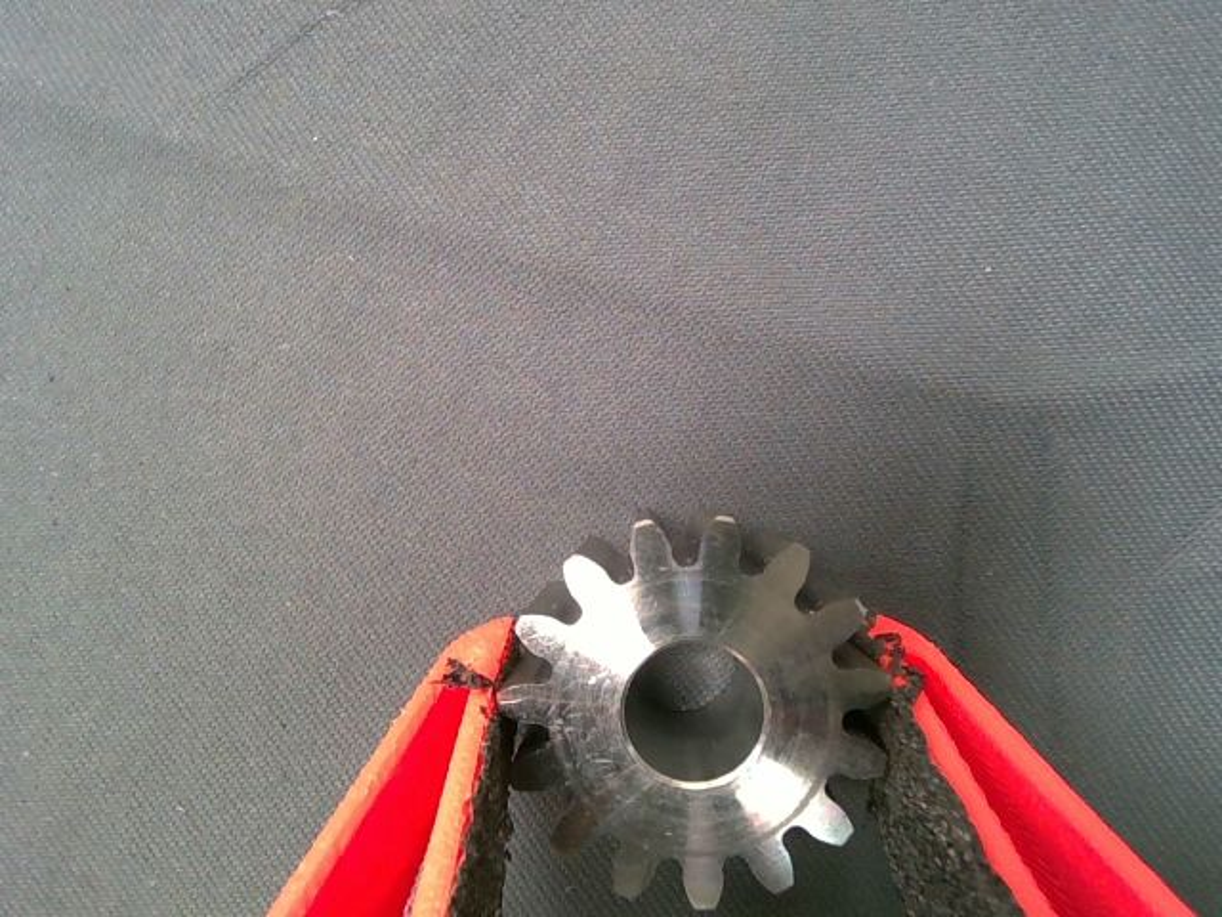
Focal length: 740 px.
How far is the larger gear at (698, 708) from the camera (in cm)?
7.5
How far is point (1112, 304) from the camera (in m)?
0.106
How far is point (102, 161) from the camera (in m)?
0.108
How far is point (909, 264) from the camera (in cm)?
10.9
